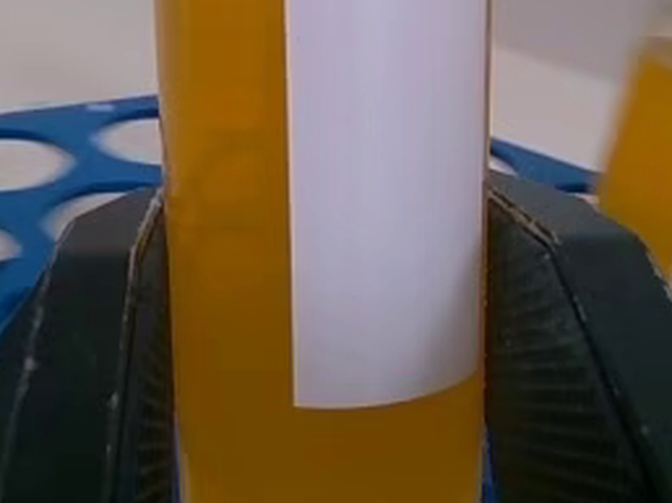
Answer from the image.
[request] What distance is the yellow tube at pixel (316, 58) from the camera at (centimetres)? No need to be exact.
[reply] About 8 centimetres
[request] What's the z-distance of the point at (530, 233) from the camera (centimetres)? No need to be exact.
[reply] About 9 centimetres
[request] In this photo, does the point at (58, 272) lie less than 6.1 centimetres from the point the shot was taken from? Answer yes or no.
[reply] No
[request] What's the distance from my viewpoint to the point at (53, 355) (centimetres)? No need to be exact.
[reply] About 7 centimetres
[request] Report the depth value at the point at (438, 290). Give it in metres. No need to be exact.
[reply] About 0.08 metres
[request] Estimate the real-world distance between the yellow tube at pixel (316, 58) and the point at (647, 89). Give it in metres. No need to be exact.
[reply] About 0.09 metres
